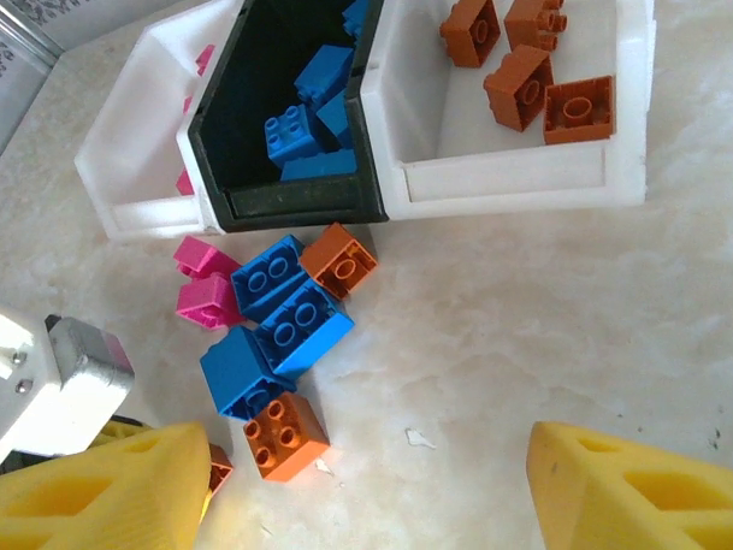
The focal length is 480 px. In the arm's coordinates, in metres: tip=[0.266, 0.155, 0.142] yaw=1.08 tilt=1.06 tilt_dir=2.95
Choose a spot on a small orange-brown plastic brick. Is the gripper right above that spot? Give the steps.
Small orange-brown plastic brick: pixel (471, 30)
Going straight down, the gripper lands at: (514, 497)
Gap right in the picture: about 0.022 m (measured in the arm's xy plane; from this camera angle, the point appears left of the landing spot)
Gap up in the picture: about 0.256 m
Picture right, in the arm's axes = (cos(yaw), sin(yaw)) = (cos(1.08), sin(1.08)) = (0.471, 0.882)
Picture up, in the arm's axes = (-sin(yaw), cos(yaw)) = (-0.882, 0.471)
Move = gap right * picture right + gap up * picture up = 0.022 * (0.471, 0.882) + 0.256 * (-0.882, 0.471) = (-0.215, 0.140) m
Goal = tip + move = (0.266, 0.155) + (-0.215, 0.140) = (0.051, 0.295) m
Length of the move = sqrt((-0.215)^2 + 0.140^2) = 0.257 m
Lined up (within 0.02 m)? 0.257 >= 0.02, so no
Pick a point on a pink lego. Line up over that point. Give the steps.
Pink lego: pixel (206, 303)
Going straight down, the gripper lands at: (514, 497)
Gap right in the picture: about -0.158 m
Gap up in the picture: about 0.108 m
Picture right, in the arm's axes = (cos(yaw), sin(yaw)) = (cos(1.08), sin(1.08)) = (0.471, 0.882)
Picture up, in the arm's axes = (-sin(yaw), cos(yaw)) = (-0.882, 0.471)
Move = gap right * picture right + gap up * picture up = -0.158 * (0.471, 0.882) + 0.108 * (-0.882, 0.471) = (-0.170, -0.088) m
Goal = tip + move = (0.266, 0.155) + (-0.170, -0.088) = (0.096, 0.067) m
Length of the move = sqrt((-0.170)^2 + (-0.088)^2) = 0.191 m
Lined up already (within 0.02 m)? 0.191 >= 0.02, so no
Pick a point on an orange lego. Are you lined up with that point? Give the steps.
Orange lego: pixel (287, 437)
Going straight down, the gripper lands at: (514, 497)
Gap right in the picture: about -0.101 m
Gap up in the picture: about 0.029 m
Picture right, in the arm's axes = (cos(yaw), sin(yaw)) = (cos(1.08), sin(1.08)) = (0.471, 0.882)
Picture up, in the arm's axes = (-sin(yaw), cos(yaw)) = (-0.882, 0.471)
Move = gap right * picture right + gap up * picture up = -0.101 * (0.471, 0.882) + 0.029 * (-0.882, 0.471) = (-0.073, -0.075) m
Goal = tip + move = (0.266, 0.155) + (-0.073, -0.075) = (0.193, 0.080) m
Length of the move = sqrt((-0.073)^2 + (-0.075)^2) = 0.105 m
Lined up (within 0.02 m)? 0.105 >= 0.02, so no
